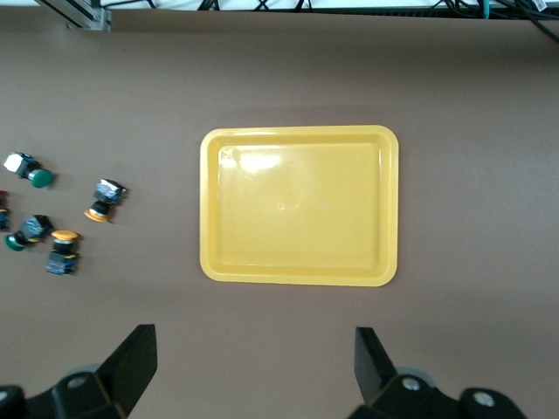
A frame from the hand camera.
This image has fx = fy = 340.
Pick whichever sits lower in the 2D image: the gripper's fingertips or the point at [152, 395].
the point at [152, 395]
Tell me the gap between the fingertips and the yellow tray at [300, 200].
approx. 43.9 centimeters
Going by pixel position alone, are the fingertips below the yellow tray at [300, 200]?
yes
